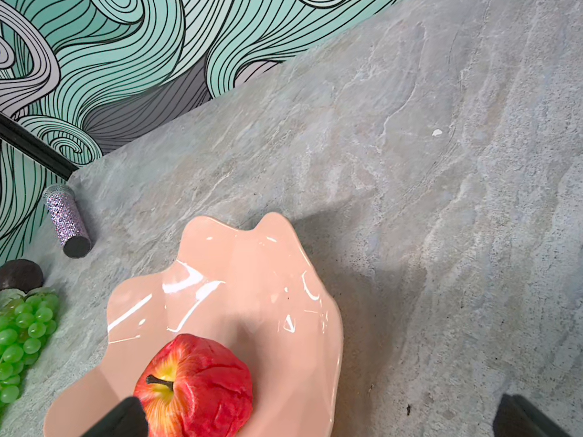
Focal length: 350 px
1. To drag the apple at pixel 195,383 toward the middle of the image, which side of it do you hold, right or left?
right
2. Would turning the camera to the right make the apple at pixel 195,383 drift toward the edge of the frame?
yes
